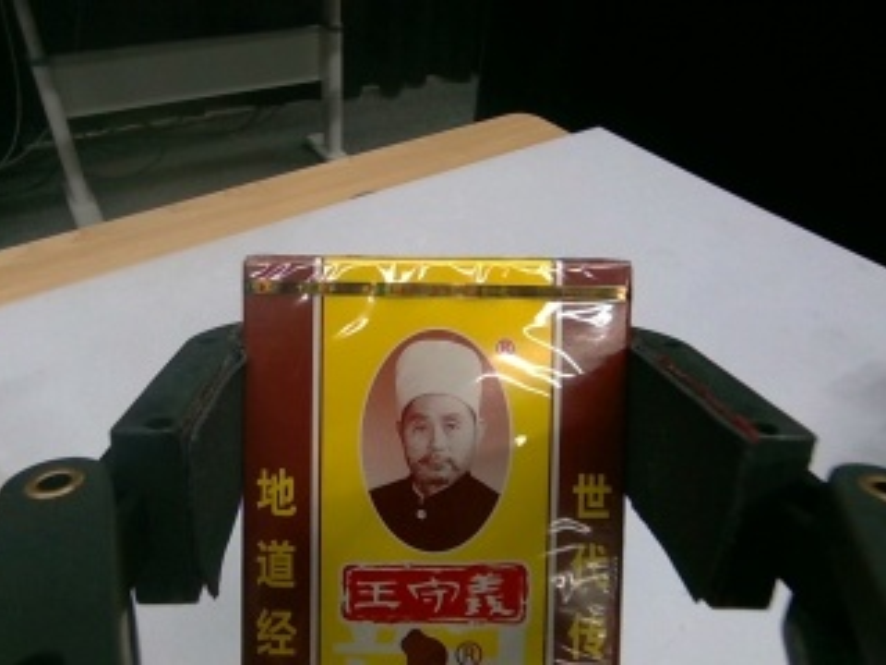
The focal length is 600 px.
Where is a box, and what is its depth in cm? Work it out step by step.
Position in the image: (433, 513)
Endpoints: (245, 459), (622, 462)
Size in the image = √((622 − 245)² + (462 − 459)²) = 377 px
True size ≈ 5.2 cm
Distance from the camera = focal length × true size / size in the image = 600 × 5.2 / 377 = 8.3 cm
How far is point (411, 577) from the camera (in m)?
0.083
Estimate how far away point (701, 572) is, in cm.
7.0
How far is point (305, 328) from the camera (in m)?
0.083
